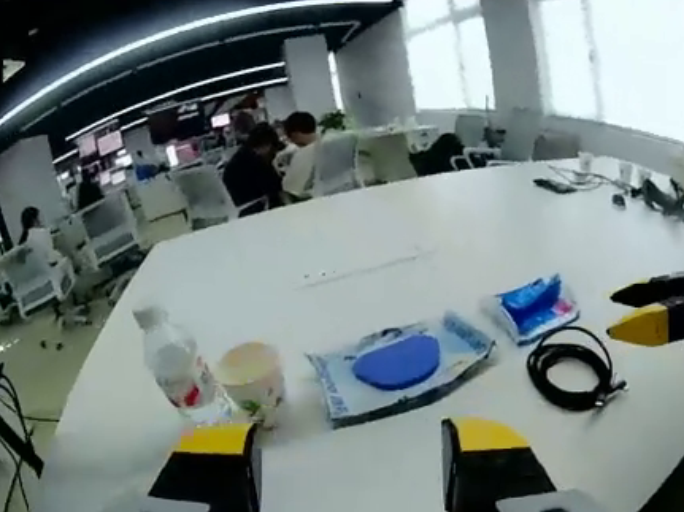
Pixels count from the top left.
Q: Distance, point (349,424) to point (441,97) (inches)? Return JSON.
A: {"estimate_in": 166.6}
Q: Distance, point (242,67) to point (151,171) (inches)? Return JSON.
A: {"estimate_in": 99.1}
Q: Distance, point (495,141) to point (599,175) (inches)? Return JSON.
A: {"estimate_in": 59.6}
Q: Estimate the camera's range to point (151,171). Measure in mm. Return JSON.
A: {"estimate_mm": 4911}
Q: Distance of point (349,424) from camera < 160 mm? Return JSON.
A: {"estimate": false}
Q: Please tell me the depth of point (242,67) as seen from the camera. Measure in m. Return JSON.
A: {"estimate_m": 5.347}
